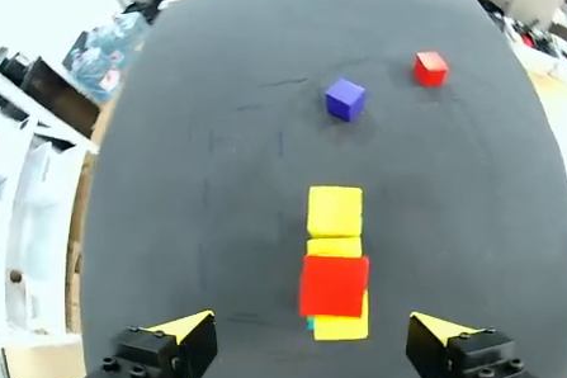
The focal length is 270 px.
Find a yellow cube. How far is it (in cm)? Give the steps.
Pixel: (336, 206)
Edge pixels: (309, 211), (361, 213)
Size in the image = √((361 - 309)² + (213 - 211)²) = 52 px
Physical size ≈ 3.2 cm
Depth = focal length · physical size / size in the image = 270 · 3.2 / 52 = 16.6 cm
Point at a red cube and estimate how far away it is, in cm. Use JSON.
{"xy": [429, 67], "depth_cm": 25.0}
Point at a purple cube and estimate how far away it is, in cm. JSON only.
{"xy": [344, 95], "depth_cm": 24.9}
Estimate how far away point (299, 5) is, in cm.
34.1
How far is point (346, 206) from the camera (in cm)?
16.2
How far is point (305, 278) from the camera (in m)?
0.13
